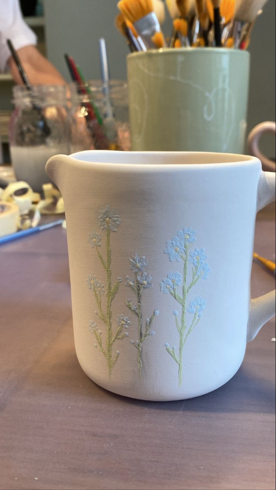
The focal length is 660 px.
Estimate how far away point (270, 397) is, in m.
0.384
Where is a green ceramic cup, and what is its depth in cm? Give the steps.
Pixel: (188, 99)
Edge pixels: (129, 101), (247, 97)
Apparent span = √((247 - 129)² + (101 - 97)²) = 118 px
Actual span ≈ 10.9 cm
Distance = focal length · actual span / apparent span = 660 · 10.9 / 118 = 61.0 cm
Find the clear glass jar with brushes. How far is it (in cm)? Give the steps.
Pixel: (34, 131)
Edge pixels: (30, 186), (44, 85)
Apparent span = √((44 - 30)² + (186 - 85)²) = 102 px
Actual span ≈ 11.1 cm
Distance = focal length · actual span / apparent span = 660 · 11.1 / 102 = 71.8 cm
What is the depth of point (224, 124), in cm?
62.0
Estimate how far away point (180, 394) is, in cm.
37.9
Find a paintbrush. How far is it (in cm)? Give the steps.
Pixel: (106, 94)
Edge pixels: (101, 37), (116, 147)
Apparent span = √((116 - 101)² + (147 - 37)²) = 111 px
Actual span ≈ 12.2 cm
Distance = focal length · actual span / apparent span = 660 · 12.2 / 111 = 72.5 cm
